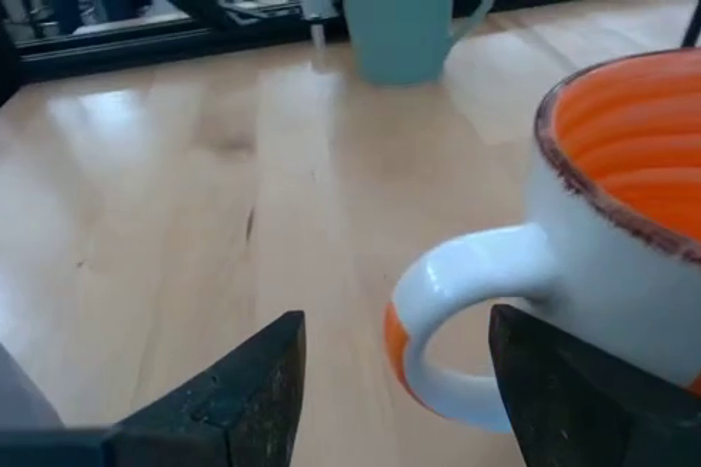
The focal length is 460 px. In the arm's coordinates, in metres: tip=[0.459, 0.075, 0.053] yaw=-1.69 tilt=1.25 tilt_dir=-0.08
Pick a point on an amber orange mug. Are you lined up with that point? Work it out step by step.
Amber orange mug: at (654, 256)
Going straight down, the gripper lands at: (404, 457)
Offset right in the picture ≈ 0.037 m
Offset up in the picture ≈ -0.023 m (measured in the arm's xy plane; from this camera angle, the point appears above the landing spot)
Picture right, in the arm's axes = (cos(yaw), sin(yaw)) = (cos(-1.69), sin(-1.69)) = (-0.119, -0.993)
Picture up, in the arm's axes = (-sin(yaw), cos(yaw)) = (0.993, -0.119)
Move = offset right * picture right + offset up * picture up = 0.037 * (-0.119, -0.993) + (-0.023) * (0.993, -0.119) = (-0.027, -0.034) m
Goal = tip + move = (0.459, 0.075) + (-0.027, -0.034) = (0.432, 0.041) m
Length of the move = sqrt((-0.027)^2 + (-0.034)^2) = 0.043 m
Lined up (within 0.02 m)? 0.043 >= 0.02, so no
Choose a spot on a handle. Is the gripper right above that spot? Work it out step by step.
Handle: at (488, 264)
Going straight down, the gripper lands at: (404, 457)
Offset right in the picture ≈ 0.018 m
Offset up in the picture ≈ -0.008 m (measured in the arm's xy plane; from this camera angle, the point appears above the landing spot)
Picture right, in the arm's axes = (cos(yaw), sin(yaw)) = (cos(-1.69), sin(-1.69)) = (-0.119, -0.993)
Picture up, in the arm's axes = (-sin(yaw), cos(yaw)) = (0.993, -0.119)
Move = offset right * picture right + offset up * picture up = 0.018 * (-0.119, -0.993) + (-0.008) * (0.993, -0.119) = (-0.010, -0.017) m
Goal = tip + move = (0.459, 0.075) + (-0.010, -0.017) = (0.449, 0.058) m
Length of the move = sqrt((-0.010)^2 + (-0.017)^2) = 0.01972 m
Lined up (within 0.02 m)? 0.01972 < 0.02, so yes
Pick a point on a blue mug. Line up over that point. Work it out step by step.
Blue mug: at (403, 34)
Going straight down, the gripper lands at: (404, 457)
Offset right in the picture ≈ 0.026 m
Offset up in the picture ≈ 0.280 m
Picture right, in the arm's axes = (cos(yaw), sin(yaw)) = (cos(-1.69), sin(-1.69)) = (-0.119, -0.993)
Picture up, in the arm's axes = (-sin(yaw), cos(yaw)) = (0.993, -0.119)
Move = offset right * picture right + offset up * picture up = 0.026 * (-0.119, -0.993) + 0.280 * (0.993, -0.119) = (0.275, -0.059) m
Goal = tip + move = (0.459, 0.075) + (0.275, -0.059) = (0.734, 0.016) m
Length of the move = sqrt(0.275^2 + (-0.059)^2) = 0.281 m
Lined up before moving (within 0.02 m)? 0.281 >= 0.02, so no
